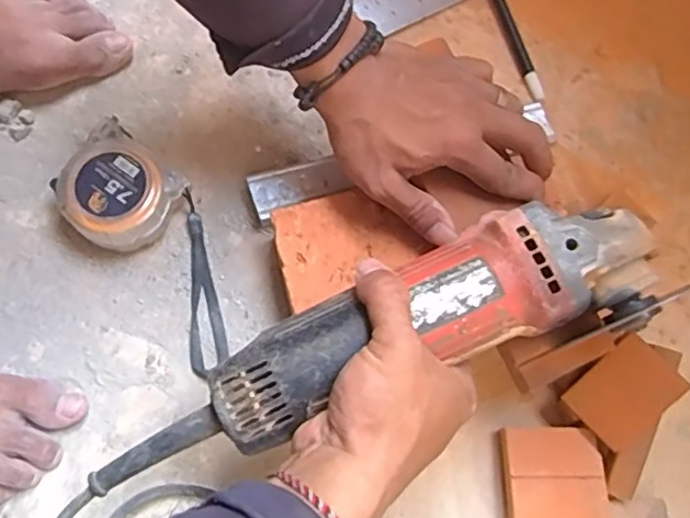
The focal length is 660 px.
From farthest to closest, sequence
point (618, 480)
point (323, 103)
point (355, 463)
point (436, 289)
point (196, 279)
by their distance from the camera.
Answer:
point (196, 279)
point (618, 480)
point (323, 103)
point (436, 289)
point (355, 463)

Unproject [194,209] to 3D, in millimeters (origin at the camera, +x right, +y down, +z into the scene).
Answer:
(-109, -36, 475)

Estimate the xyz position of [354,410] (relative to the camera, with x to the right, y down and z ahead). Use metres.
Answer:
(0.004, 0.068, 0.295)

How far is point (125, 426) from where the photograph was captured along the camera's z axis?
1.425ft

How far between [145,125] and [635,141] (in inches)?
14.80

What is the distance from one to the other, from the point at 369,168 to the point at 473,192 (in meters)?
0.072

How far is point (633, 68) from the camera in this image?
1.743ft

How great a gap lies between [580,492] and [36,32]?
48.9 centimetres

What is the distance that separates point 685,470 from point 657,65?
1.033ft

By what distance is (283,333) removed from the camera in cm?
33.6

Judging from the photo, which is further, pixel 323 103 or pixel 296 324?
pixel 323 103

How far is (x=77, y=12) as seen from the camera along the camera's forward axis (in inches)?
19.62

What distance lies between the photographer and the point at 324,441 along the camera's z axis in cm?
30.6

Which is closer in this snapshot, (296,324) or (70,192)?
(296,324)

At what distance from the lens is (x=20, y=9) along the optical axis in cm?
48.6

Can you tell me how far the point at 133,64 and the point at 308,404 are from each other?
0.322m

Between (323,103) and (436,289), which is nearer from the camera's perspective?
(436,289)

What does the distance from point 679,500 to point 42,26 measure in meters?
0.559

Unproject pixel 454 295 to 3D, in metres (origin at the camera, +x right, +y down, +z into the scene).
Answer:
(0.055, 0.019, 0.334)

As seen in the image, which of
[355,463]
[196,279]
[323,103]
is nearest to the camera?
[355,463]

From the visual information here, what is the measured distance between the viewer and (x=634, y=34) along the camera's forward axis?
21.50 inches

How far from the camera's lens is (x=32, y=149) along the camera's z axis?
0.484 metres

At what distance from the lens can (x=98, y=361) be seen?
44.4 cm
